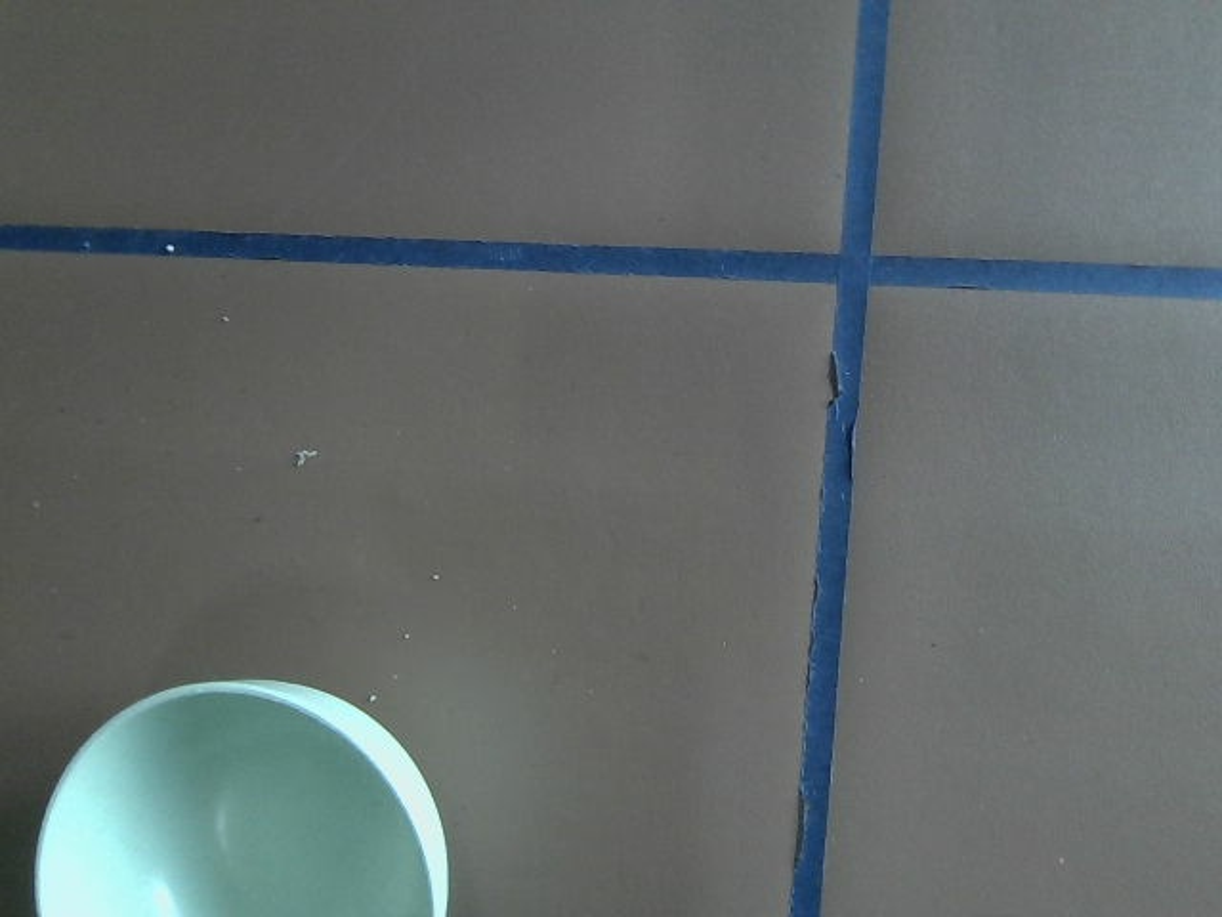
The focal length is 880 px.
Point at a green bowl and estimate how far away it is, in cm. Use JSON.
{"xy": [226, 797], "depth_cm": 32.0}
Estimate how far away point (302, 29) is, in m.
0.32
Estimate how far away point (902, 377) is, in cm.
29.6
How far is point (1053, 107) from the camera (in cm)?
28.8
